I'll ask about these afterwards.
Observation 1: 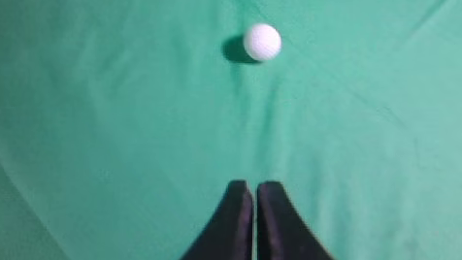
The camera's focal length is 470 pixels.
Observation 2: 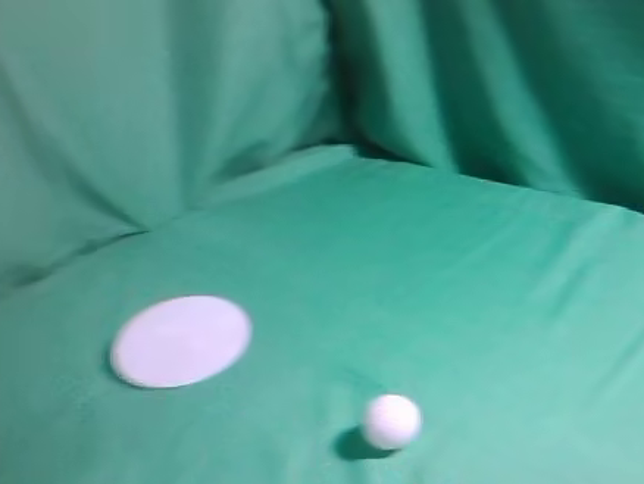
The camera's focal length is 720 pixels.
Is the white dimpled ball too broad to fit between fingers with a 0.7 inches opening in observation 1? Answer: yes
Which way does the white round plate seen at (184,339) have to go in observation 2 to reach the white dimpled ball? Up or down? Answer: down
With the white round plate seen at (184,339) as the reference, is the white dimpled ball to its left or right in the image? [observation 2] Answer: right
